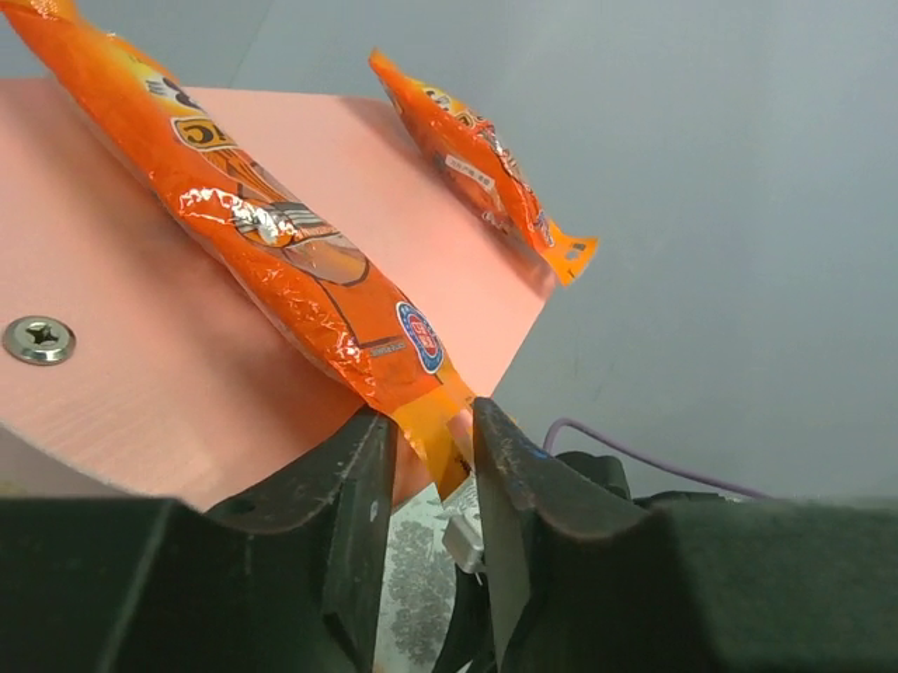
The TCP must translate sideways to align with the orange snack pack seen at x=341, y=311, by 2.3 cm to the left.
Depth-wise, along the approach, the orange snack pack seen at x=341, y=311 lies in front of the fingers by 1.2 cm.
